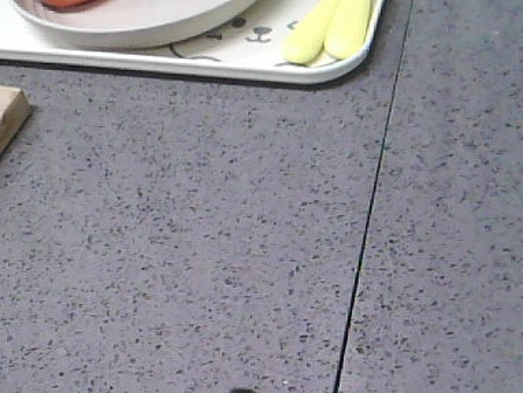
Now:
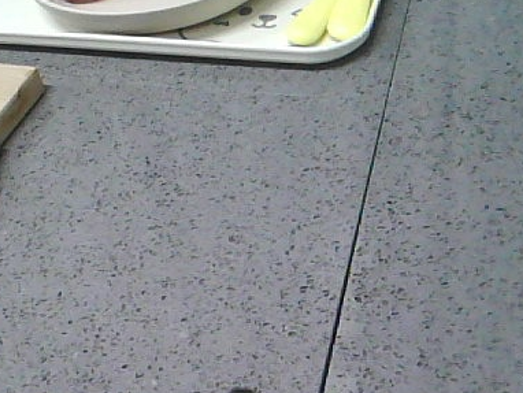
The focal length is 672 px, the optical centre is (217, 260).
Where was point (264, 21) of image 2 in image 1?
[259, 34]
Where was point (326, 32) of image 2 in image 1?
[323, 48]
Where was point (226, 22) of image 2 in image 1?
[219, 35]
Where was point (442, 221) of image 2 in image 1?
[446, 263]
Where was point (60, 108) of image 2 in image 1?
[48, 132]
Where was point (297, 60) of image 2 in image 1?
[294, 81]
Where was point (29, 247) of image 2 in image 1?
[18, 289]
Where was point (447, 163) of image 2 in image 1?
[450, 198]
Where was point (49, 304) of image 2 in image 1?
[40, 354]
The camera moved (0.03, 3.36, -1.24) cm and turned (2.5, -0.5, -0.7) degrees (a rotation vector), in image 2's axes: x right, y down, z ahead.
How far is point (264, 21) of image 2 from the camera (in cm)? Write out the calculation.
Same point in image 1: (259, 34)
Lens distortion: small
With the camera's turn undone = (259, 34) rotated by (-2.5, 0.5, 0.7) degrees = (267, 67)
Shift in y = 67 - 21 = 46 px
Pixels from centre = 67 - 260 = -193 px
Depth = (focal length · move down - pixels from centre · move ahead) / shift = (672 · 3.36 - (-193) · (-1.24)) / 46 = (2257.92 - 239.32) / 46 = 2018.6 / 46 = 43.9 cm
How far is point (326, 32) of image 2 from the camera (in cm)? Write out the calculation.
Same point in image 1: (323, 48)
Lens distortion: small
With the camera's turn undone = (323, 48) rotated by (-2.5, 0.5, 0.7) degrees = (330, 81)
Shift in y = 81 - 32 = 49 px
Pixels from centre = 81 - 260 = -179 px
Depth = (focal length · move down - pixels from centre · move ahead) / shift = (672 · 3.36 - (-179) · (-1.24)) / 49 = (2257.92 - 221.96) / 49 = 2035.96 / 49 = 41.6 cm
